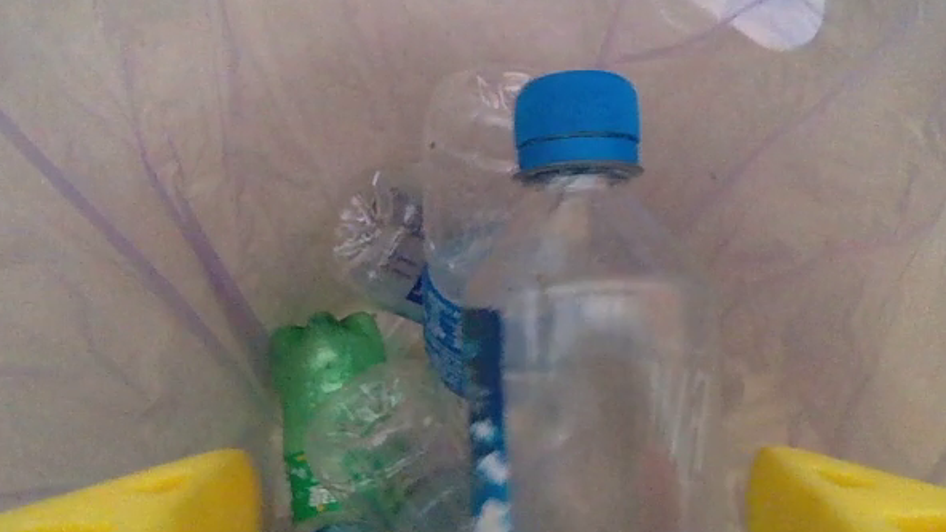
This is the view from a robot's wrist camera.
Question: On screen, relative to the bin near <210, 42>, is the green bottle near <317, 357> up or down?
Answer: Down

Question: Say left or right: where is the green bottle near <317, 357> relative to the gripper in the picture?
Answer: Left

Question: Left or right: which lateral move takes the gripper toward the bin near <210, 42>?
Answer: Left

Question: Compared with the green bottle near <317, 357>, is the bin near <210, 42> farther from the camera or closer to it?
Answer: Closer

